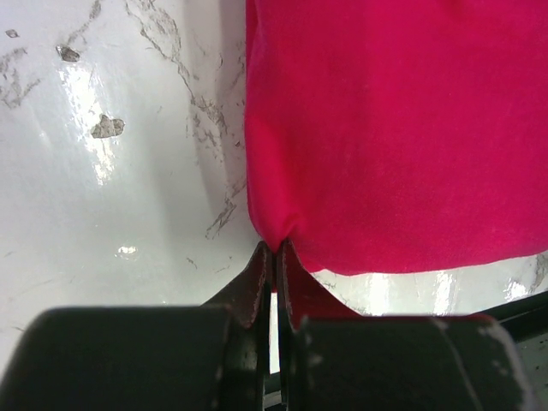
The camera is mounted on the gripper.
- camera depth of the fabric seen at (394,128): 13.8 cm
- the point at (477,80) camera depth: 14.1 cm
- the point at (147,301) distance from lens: 14.5 cm
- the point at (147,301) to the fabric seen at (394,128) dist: 12.8 cm
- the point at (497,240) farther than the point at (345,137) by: 3.3 cm
